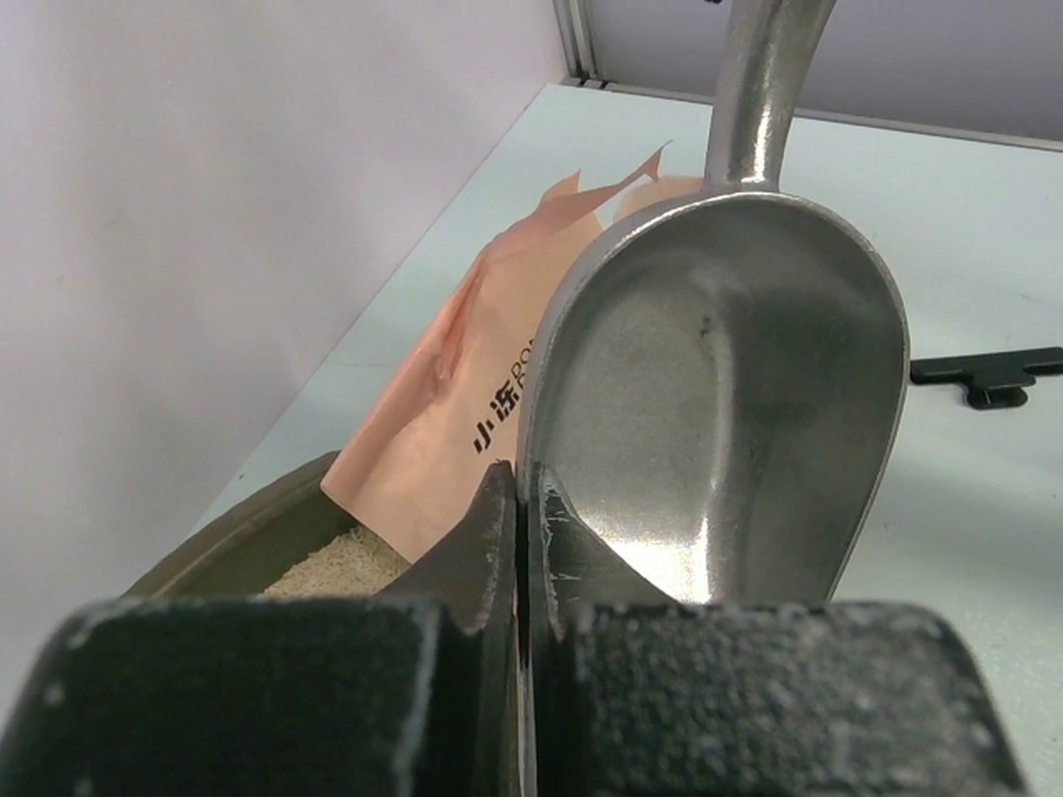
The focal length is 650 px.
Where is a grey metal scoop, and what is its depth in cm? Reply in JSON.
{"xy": [715, 389], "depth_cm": 17.3}
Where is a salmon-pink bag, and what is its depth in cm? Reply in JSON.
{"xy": [407, 474], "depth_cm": 23.8}
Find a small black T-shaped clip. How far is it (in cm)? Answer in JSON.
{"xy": [994, 381], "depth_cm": 44.7}
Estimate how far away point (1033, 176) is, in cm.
54.1
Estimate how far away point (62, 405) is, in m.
0.437
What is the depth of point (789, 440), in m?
0.172
